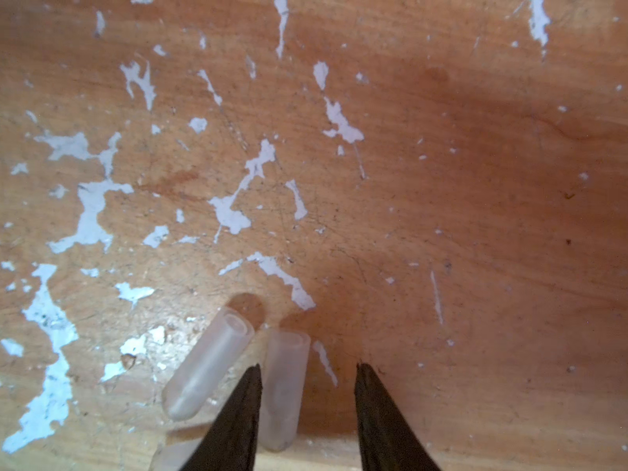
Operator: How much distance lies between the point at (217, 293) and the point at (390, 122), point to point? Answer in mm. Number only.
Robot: 94
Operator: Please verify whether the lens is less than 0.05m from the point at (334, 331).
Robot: No.
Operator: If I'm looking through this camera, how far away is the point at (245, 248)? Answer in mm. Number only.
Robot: 104
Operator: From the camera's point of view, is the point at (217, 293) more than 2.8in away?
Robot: Yes.
